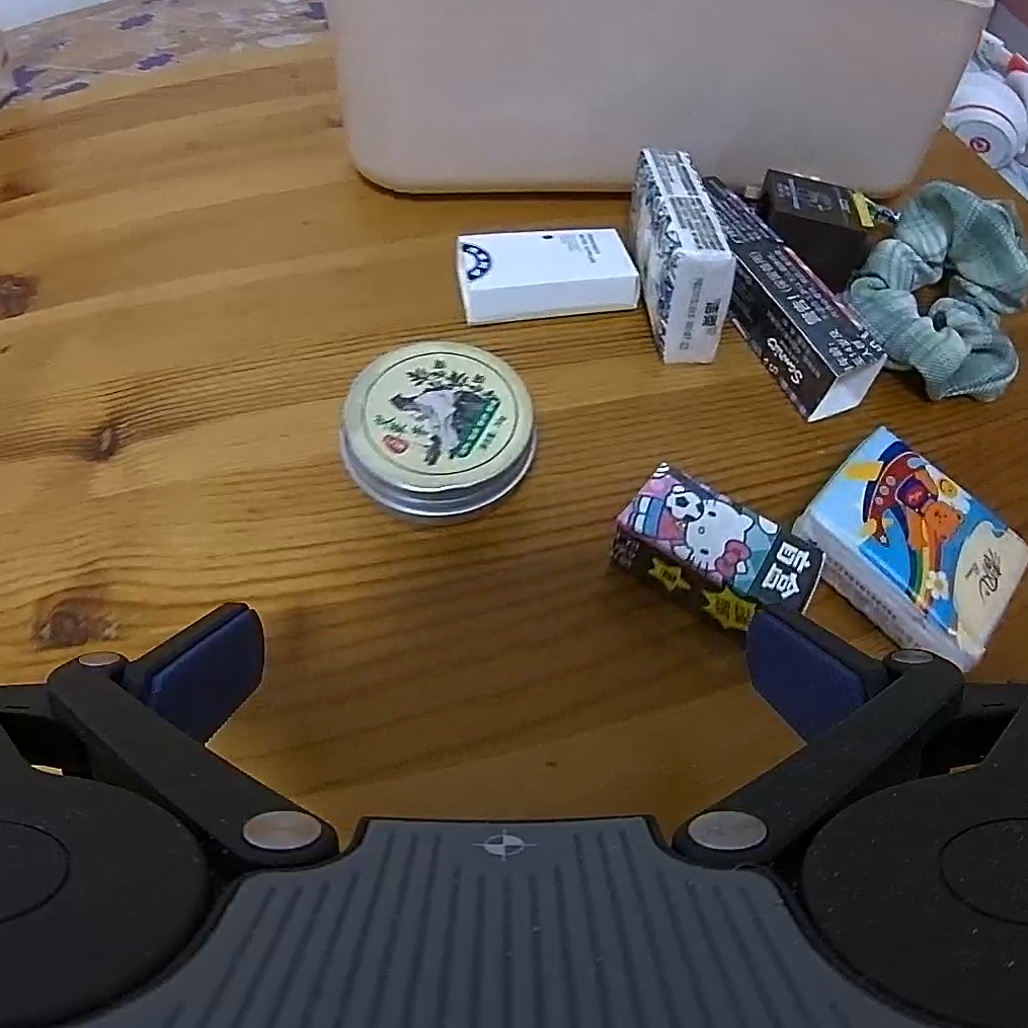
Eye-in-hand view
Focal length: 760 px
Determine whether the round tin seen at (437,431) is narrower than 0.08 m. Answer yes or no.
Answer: Yes
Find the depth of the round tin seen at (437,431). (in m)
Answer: 0.201 m
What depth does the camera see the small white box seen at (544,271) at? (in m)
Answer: 0.254 m
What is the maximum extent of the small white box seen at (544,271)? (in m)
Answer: 0.061 m
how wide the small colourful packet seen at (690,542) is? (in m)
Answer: 0.029 m
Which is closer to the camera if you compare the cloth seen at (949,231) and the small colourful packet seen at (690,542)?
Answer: The small colourful packet
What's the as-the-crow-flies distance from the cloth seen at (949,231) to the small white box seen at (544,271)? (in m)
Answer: 0.161 m
